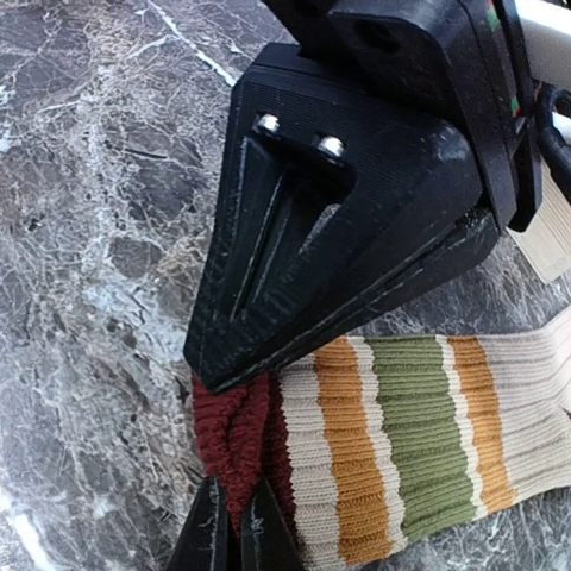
How long is a straight line from the fingertips to the sock at (x=386, y=443)?
[A] 16 mm [B] 9 mm [C] 49 mm [D] 28 mm
C

